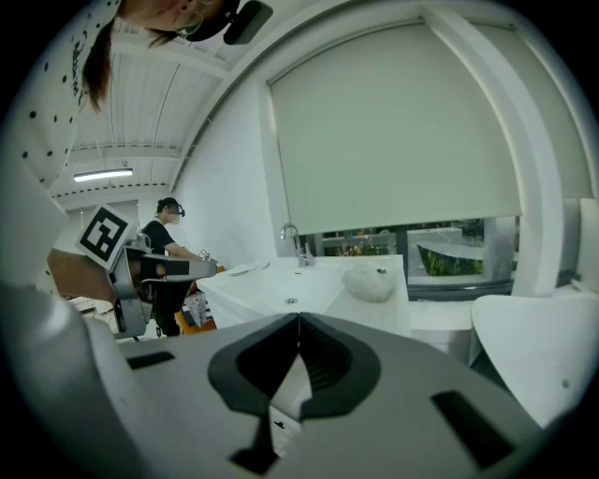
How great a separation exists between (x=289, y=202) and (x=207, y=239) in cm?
143.3

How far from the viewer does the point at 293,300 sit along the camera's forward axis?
47.5cm

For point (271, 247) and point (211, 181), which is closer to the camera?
point (271, 247)

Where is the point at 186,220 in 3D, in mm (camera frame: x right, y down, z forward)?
(-2296, -411, 2381)

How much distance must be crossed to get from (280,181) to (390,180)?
792 millimetres

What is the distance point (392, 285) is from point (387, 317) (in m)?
0.131

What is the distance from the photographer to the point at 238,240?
1282 millimetres

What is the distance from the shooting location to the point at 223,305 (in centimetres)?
60.5

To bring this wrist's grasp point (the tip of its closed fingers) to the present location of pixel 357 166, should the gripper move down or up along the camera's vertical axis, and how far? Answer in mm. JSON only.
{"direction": "up", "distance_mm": 494}

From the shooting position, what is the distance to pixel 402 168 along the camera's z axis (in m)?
0.620

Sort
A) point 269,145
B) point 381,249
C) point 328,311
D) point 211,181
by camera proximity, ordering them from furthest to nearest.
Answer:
1. point 211,181
2. point 381,249
3. point 269,145
4. point 328,311

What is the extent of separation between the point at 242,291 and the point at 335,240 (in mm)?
1216

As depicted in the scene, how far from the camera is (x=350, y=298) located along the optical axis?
1.362ft

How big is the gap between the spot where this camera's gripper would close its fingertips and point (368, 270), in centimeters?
38.7

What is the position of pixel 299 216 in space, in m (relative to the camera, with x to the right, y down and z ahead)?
(-0.006, -0.182, 1.057)

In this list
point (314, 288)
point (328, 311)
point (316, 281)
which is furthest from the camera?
point (316, 281)

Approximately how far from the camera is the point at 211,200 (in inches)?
60.35

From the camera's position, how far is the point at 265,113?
95.2 cm

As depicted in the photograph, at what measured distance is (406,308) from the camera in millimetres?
273

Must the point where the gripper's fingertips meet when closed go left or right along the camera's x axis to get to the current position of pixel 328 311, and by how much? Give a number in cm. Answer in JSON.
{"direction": "right", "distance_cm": 8.7}

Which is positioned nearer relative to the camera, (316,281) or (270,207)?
(316,281)

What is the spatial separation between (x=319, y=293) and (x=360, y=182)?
66.5cm

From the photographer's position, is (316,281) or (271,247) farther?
(271,247)

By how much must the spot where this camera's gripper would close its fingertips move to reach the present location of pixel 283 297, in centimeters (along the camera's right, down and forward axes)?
(-6.0, 16.1, 40.5)

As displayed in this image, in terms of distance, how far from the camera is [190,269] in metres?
0.159

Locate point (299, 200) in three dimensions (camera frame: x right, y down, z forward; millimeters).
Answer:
(-13, -301, 1038)

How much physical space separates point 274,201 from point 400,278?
91.2cm
